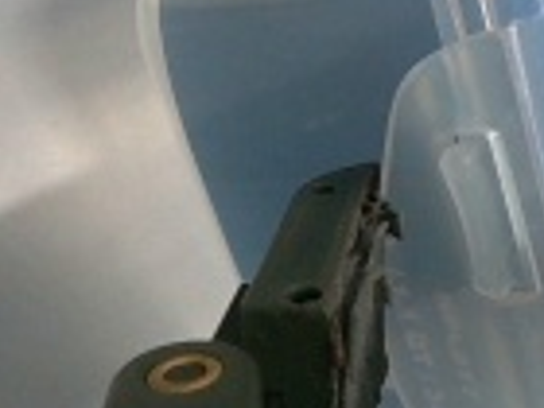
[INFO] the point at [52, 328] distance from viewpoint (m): 0.145
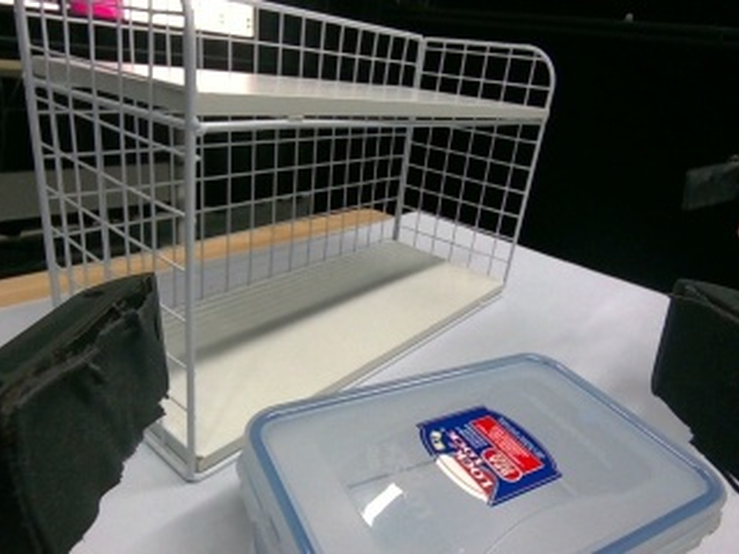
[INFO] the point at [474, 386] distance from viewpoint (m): 0.264
